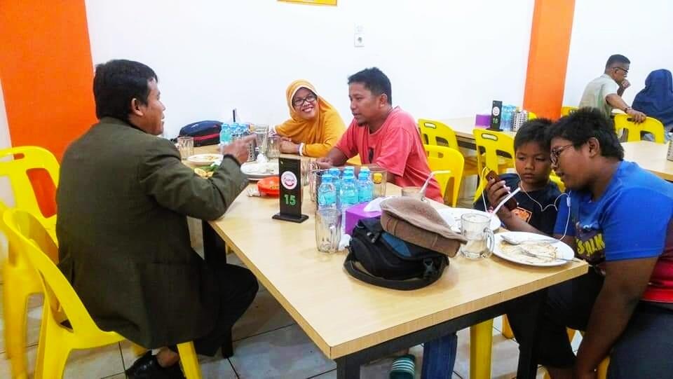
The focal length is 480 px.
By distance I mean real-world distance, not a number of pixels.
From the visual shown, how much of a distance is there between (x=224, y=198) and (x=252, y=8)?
2.25 m

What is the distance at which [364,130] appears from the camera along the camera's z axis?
235 cm

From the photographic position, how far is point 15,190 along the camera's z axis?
92.2 inches

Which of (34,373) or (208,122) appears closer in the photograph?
(34,373)

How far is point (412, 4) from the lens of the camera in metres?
4.00

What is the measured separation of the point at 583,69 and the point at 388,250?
5.07 meters

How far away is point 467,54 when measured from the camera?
4457 mm

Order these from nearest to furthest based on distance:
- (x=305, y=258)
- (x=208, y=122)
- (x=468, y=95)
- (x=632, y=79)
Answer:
(x=305, y=258)
(x=208, y=122)
(x=468, y=95)
(x=632, y=79)

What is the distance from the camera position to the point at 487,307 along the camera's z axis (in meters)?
1.12

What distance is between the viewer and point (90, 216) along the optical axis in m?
1.41

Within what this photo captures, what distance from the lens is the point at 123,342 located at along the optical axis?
2160 mm

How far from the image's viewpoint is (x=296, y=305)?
3.35ft

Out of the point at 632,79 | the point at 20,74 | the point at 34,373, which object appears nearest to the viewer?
the point at 34,373

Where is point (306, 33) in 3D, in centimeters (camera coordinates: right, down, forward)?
(-23, -118, 360)

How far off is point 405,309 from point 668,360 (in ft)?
2.51

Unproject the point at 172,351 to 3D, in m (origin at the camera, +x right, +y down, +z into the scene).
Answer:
(-0.61, 0.60, 1.78)

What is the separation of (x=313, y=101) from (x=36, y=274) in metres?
1.60

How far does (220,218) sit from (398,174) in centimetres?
84

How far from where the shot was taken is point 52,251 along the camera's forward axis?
172cm

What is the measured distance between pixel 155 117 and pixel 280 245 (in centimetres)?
64

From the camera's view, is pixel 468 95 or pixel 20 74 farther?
pixel 468 95

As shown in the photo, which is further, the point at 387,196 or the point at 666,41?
the point at 666,41

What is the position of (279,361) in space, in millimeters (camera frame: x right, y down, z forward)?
(-243, 731, 2037)
